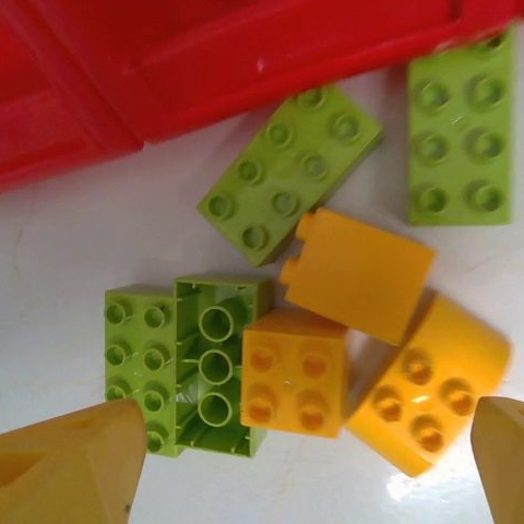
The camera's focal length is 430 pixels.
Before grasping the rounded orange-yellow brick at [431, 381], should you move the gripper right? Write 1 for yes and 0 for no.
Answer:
1
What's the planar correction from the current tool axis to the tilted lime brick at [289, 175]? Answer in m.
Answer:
left: 0.006; up: 0.035
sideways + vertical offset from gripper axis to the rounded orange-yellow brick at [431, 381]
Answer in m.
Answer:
right: 0.042; down: 0.026
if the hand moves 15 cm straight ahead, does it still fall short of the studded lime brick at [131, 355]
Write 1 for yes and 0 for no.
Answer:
0
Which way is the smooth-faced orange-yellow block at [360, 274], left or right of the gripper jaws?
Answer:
right
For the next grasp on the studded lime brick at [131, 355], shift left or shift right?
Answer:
left
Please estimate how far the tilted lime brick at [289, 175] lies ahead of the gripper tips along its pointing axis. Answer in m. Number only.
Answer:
0.076
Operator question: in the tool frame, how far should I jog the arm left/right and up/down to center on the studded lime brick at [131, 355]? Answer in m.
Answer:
left: 0.067; down: 0.032
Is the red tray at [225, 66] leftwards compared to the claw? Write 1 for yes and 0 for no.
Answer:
1
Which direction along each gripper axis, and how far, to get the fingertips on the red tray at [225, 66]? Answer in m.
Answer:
left: 0.024; up: 0.069; forward: 0.066
